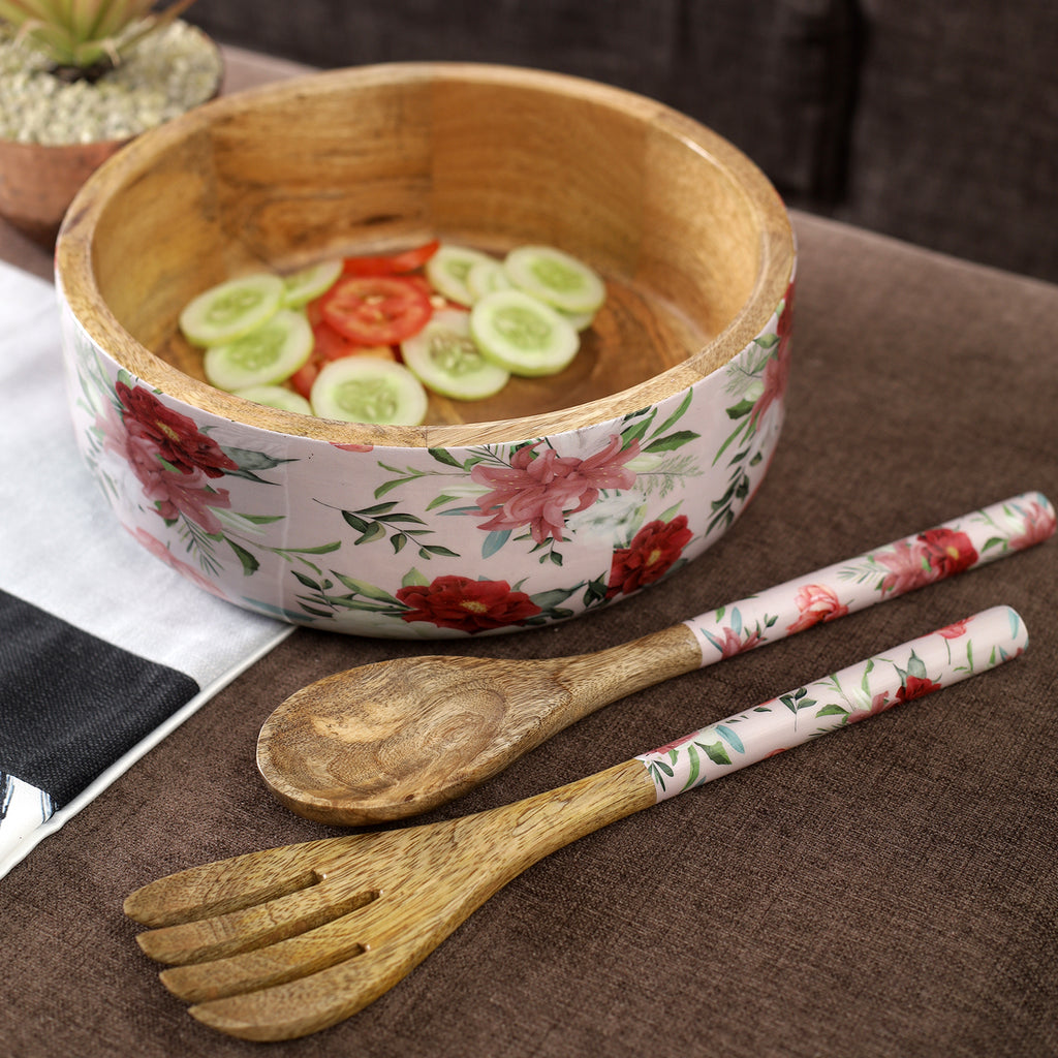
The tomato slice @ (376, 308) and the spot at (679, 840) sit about twenty-five centimetres from each other.
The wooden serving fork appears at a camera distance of forty-nine centimetres.
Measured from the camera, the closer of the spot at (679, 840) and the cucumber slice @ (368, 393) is the spot at (679, 840).
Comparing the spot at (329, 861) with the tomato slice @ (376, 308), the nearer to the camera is the spot at (329, 861).
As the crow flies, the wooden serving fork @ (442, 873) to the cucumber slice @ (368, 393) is nineteen centimetres.
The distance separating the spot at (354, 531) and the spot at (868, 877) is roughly eighteen centimetres.
